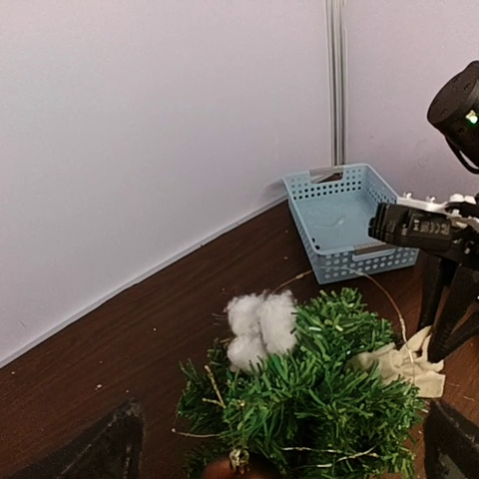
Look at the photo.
### In this image, how far are the gripper's fingertips from the white cotton tuft at pixel (277, 309)? Answer in millimeters. Reply in plain English.
The white cotton tuft at pixel (277, 309) lies roughly 129mm from the fingertips.

